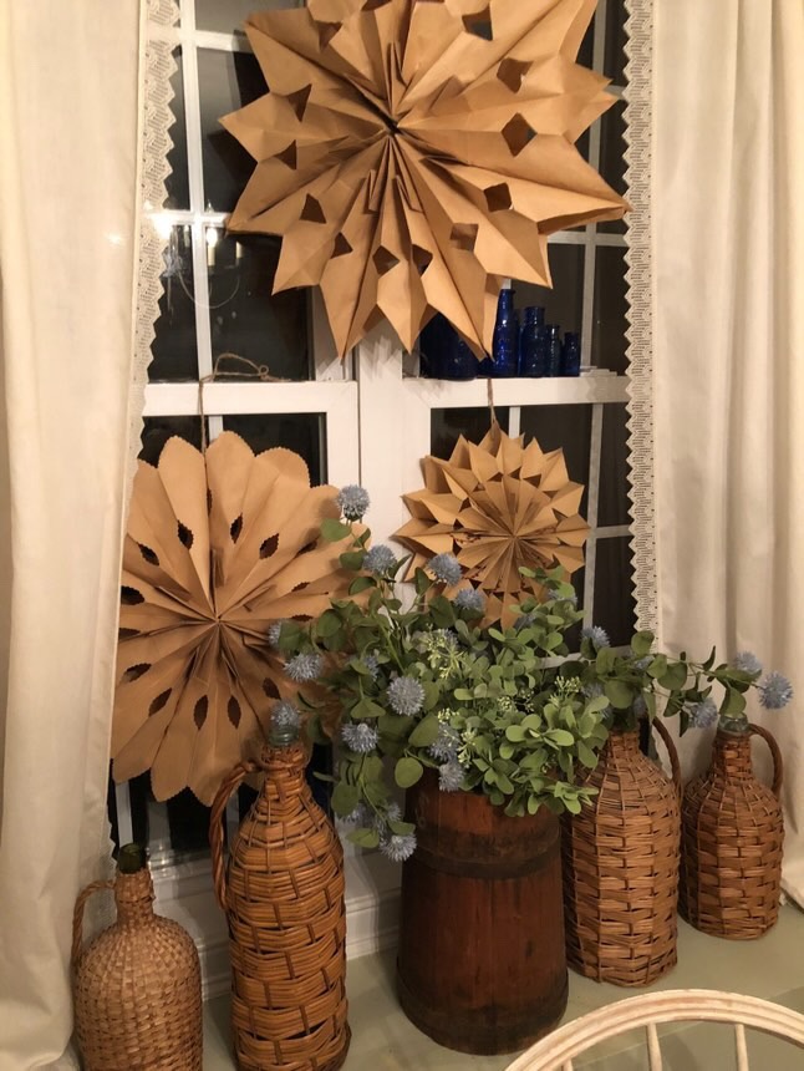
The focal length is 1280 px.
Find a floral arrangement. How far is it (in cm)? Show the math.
Position in the image: (439, 691)
Edges: (285, 622), (591, 791)
Size in the image = √((591 − 285)² + (791 − 622)²) = 350 px
Physical size ≈ 44.2 cm
Distance = focal length × physical size / size in the image = 1280 × 44.2 / 350 = 161.6 cm
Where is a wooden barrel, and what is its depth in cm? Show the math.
Position in the image: (482, 924)
Edges: (469, 792), (492, 1051)
Size in the image = √((492 − 469)² + (1051 − 792)²) = 260 px
Physical size ≈ 33.7 cm
Distance = focal length × physical size / size in the image = 1280 × 33.7 / 260 = 165.9 cm
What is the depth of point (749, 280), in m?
1.84
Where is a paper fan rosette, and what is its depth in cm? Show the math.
Position in the image: (214, 607)
Edges: (162, 798), (249, 447)
Size in the image = √((249 − 162)² + (798 − 447)²) = 362 px
Physical size ≈ 47.9 cm
Distance = focal length × physical size / size in the image = 1280 × 47.9 / 362 = 169.4 cm
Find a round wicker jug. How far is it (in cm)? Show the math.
Position in the image: (624, 867)
Edges: (616, 984), (634, 732)
Size in the image = √((634 − 616)² + (984 − 732)²) = 253 px
Physical size ≈ 35.1 cm
Distance = focal length × physical size / size in the image = 1280 × 35.1 / 253 = 177.6 cm
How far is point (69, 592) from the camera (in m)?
1.51
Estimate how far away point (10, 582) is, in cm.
149.7
